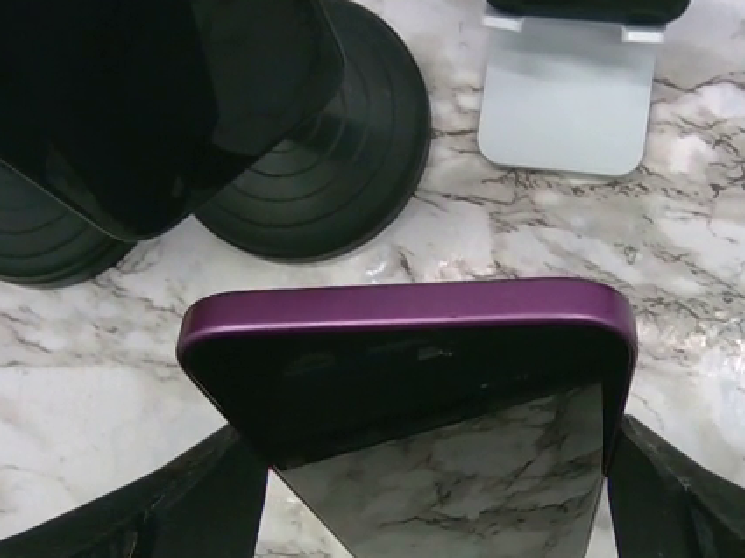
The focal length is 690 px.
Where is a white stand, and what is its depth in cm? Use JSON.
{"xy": [567, 95], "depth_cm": 27.4}
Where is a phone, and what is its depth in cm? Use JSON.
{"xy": [409, 365], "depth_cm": 11.0}
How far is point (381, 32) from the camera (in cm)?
27.8
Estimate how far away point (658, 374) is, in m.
0.273
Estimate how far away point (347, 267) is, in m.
0.289
